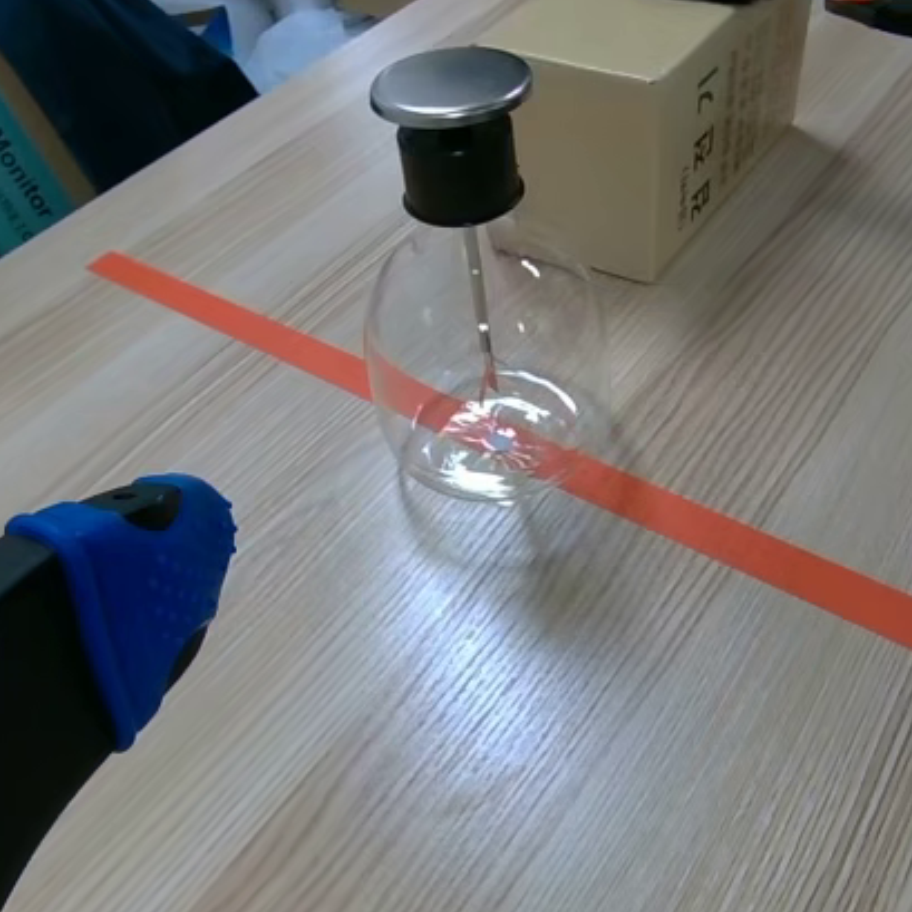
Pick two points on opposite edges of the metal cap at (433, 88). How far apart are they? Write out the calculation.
Physical span ≈ 4.7 cm
Edge pixels: (371, 88), (529, 88)
Apparent span = 529 - 371 = 158 px
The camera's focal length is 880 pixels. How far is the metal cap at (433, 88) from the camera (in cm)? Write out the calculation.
Depth = focal length · physical span / apparent span = 880 · 4.7 / 158 = 26.2 cm
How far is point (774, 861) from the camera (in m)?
0.25
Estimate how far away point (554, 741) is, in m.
0.28
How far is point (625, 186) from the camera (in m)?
0.40
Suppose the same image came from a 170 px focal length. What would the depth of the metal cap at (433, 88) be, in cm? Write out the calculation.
Depth = focal length · physical span / apparent span = 170 · 4.7 / 158 = 5.1 cm
